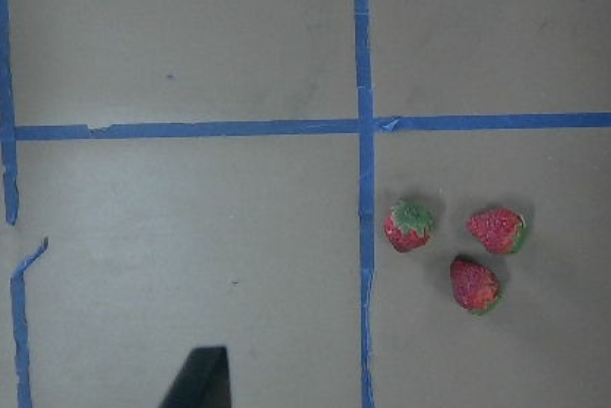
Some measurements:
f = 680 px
Q1. Please report the distance between the fingertips and the strawberry at pixel (x=410, y=225). In inches, please. Tell me briefly.
A1. Estimated at 11.3 in.

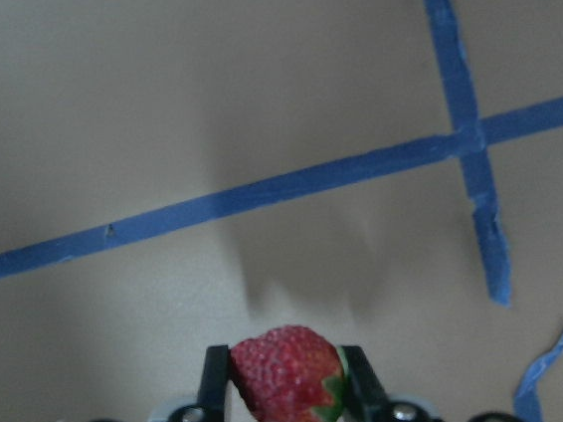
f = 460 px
Q2. Please report the distance between the fingertips and the strawberry. In inches, please. Tell me briefly.
A2. Estimated at 1.3 in.

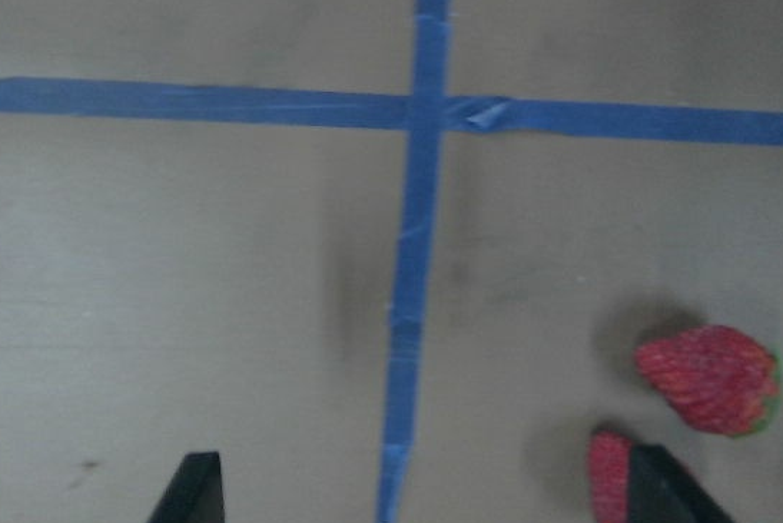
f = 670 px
Q3. Please report the distance between the fingertips and the strawberry at pixel (x=716, y=376). In inches, please. Tell me briefly.
A3. Estimated at 3.5 in.

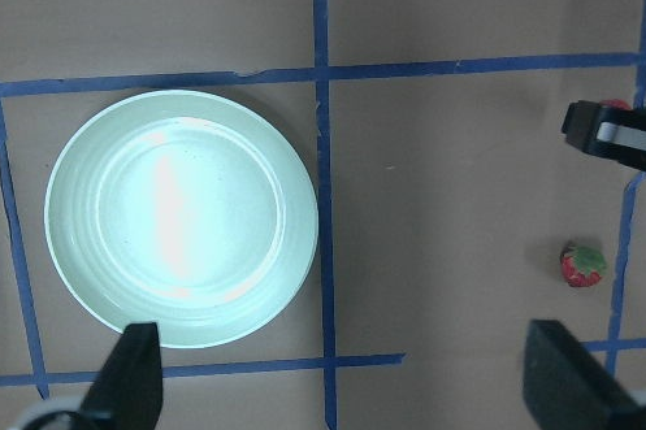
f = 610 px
Q4. Please report the distance between the fingertips and the strawberry at pixel (x=582, y=263). In inches, please. Tell me briefly.
A4. Estimated at 14.8 in.

